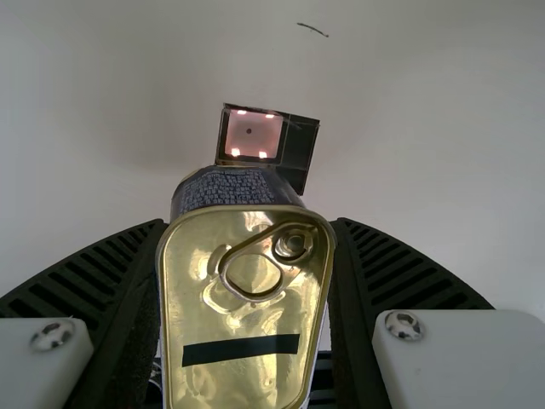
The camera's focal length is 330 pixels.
Distance of the surface at (188, 314) from the lens? Use a full sentence.
In camera coordinates, the surface at (188, 314) has a depth of 0.107 m.
Estimate the camera's range to the surface at (474, 120). Use a full sentence.
The camera is separated from the surface at (474, 120) by 0.268 m.
Find the distance between the surface at (78, 186) and the camera. Use a full sentence.
The surface at (78, 186) appears at a camera distance of 0.222 m.
Okay, the surface at (259, 33) versus the surface at (251, 239): which one's closer to the camera? Use a full sentence.
Comparing how far the surface at (259, 33) and the surface at (251, 239) are from the camera, the nearer is the surface at (251, 239).
Report the depth value at the gold tin located at (243, 295). Use a full sentence.
The range from the camera to the gold tin located at (243, 295) is 0.107 m.
What distance separates the surface at (314, 317) from the camera? Use a full sentence.
In camera coordinates, the surface at (314, 317) has a depth of 0.117 m.
